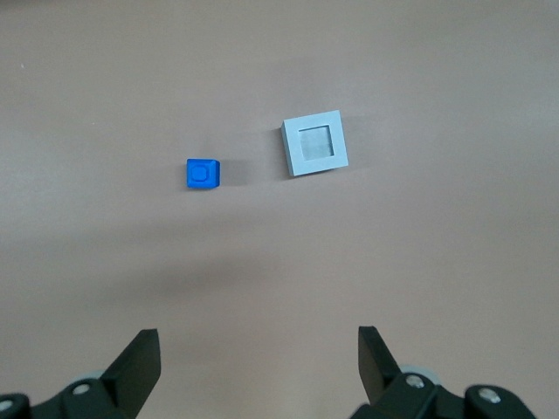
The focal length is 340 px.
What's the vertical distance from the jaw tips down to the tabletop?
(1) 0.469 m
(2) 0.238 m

1

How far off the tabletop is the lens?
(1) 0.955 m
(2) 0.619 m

2

